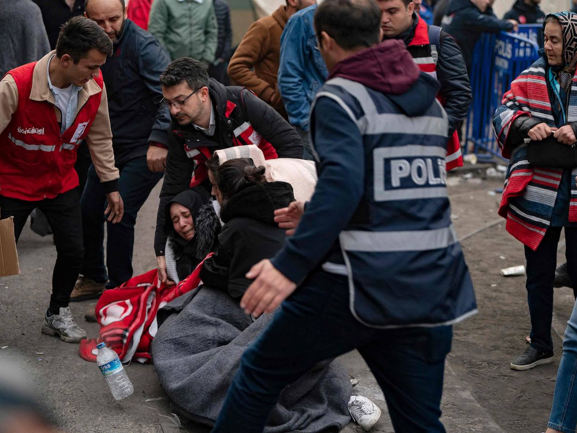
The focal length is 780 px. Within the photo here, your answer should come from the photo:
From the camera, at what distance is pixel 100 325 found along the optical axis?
4604mm

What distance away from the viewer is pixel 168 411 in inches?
148

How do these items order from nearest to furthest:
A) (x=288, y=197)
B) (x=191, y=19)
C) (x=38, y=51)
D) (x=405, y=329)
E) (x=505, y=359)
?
(x=405, y=329) → (x=288, y=197) → (x=505, y=359) → (x=38, y=51) → (x=191, y=19)

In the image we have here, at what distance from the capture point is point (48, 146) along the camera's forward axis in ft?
13.8

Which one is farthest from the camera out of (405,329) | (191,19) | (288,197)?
(191,19)

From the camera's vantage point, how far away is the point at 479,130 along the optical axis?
920 cm

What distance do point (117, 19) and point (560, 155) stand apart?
109 inches

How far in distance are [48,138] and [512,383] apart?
9.29 feet

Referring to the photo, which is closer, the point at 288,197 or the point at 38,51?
the point at 288,197

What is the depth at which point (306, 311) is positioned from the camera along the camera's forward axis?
2459mm

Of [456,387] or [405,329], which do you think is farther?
[456,387]

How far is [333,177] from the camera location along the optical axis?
2275 mm

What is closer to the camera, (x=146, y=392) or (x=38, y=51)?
(x=146, y=392)

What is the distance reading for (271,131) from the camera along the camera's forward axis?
450 cm

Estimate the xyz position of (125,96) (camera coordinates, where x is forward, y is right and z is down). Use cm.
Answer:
(507, -105, -78)

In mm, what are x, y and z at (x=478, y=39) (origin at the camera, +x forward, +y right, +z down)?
(9105, 2217, -2060)

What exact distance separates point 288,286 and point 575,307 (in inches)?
62.7

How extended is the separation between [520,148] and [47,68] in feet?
8.43

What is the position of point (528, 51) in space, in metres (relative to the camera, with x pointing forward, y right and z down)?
(8.34, 2.57, -1.76)

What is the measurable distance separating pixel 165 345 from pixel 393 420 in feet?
5.17

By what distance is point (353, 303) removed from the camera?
2.36 meters

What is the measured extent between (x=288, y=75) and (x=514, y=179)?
1518 mm

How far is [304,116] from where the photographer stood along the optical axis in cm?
491
